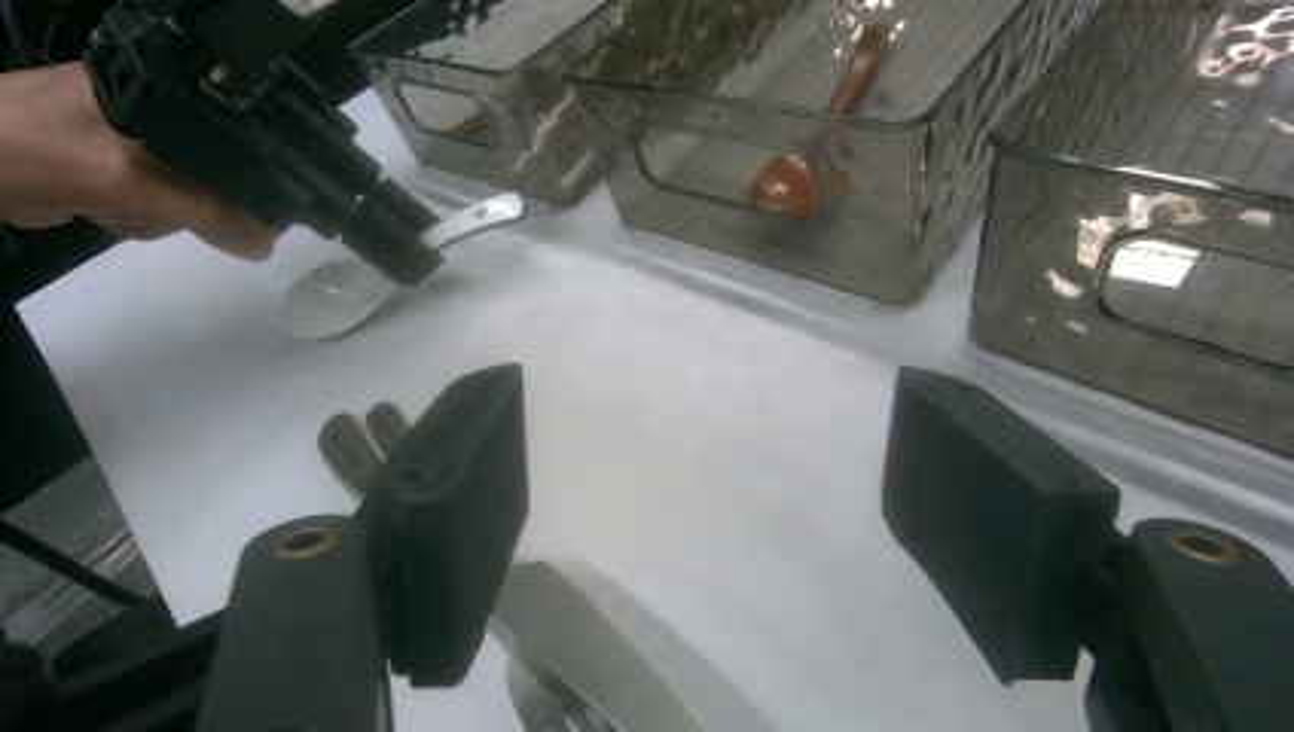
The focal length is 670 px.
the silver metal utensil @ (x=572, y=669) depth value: 168 millimeters
